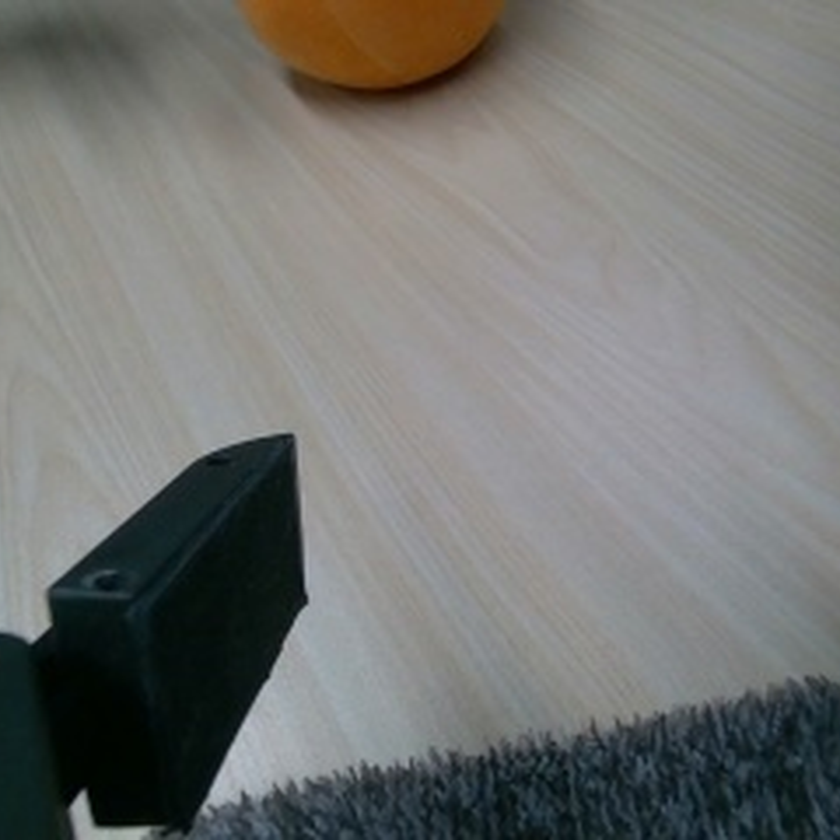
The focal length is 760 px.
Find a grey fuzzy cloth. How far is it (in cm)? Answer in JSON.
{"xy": [757, 764], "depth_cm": 13.5}
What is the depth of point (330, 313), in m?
0.245
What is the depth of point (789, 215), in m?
0.259
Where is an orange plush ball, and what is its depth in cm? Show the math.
Position in the image: (372, 43)
Edge pixels: (267, 43), (477, 43)
Span in the image = 477 - 267 = 210 px
True span ≈ 8.6 cm
Depth = focal length × true span / span in the image = 760 × 8.6 / 210 = 31.1 cm
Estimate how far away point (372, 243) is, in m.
0.266
